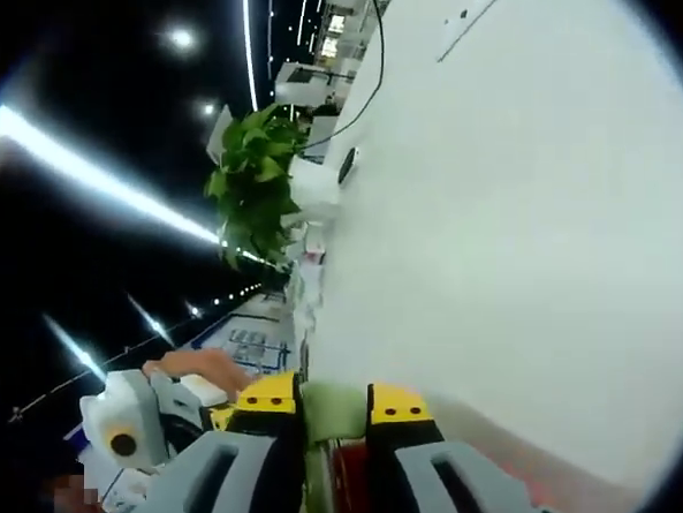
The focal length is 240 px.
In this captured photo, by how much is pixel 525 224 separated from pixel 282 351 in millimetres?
4382

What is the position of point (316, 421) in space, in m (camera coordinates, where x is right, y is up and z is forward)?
(-0.011, -0.070, 0.086)

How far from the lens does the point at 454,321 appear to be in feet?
0.391

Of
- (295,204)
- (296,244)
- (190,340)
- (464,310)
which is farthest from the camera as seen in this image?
(190,340)

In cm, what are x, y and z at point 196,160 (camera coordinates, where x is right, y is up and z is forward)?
(-228.2, 152.2, 312.9)

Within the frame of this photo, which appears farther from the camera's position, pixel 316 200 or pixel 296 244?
pixel 296 244

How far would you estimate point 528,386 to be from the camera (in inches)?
2.43

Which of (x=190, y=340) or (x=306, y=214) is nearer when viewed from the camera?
(x=306, y=214)

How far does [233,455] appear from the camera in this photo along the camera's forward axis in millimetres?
45

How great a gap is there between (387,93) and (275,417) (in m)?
0.416

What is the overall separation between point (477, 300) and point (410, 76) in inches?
10.81

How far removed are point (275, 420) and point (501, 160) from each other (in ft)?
0.487

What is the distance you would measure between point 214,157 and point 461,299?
4.240 m

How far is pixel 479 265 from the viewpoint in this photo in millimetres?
108

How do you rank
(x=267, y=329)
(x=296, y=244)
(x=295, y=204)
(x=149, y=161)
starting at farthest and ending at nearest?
1. (x=267, y=329)
2. (x=149, y=161)
3. (x=296, y=244)
4. (x=295, y=204)

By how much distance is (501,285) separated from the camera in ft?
0.297

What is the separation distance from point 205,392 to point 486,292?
16.6cm

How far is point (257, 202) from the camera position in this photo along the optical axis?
0.463 metres

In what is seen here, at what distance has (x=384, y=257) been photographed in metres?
0.243

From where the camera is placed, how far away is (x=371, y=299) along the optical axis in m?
0.257

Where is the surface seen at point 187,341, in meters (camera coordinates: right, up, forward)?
(-2.675, -1.446, 3.405)

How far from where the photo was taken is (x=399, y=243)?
213 mm

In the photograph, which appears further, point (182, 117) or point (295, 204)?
point (182, 117)
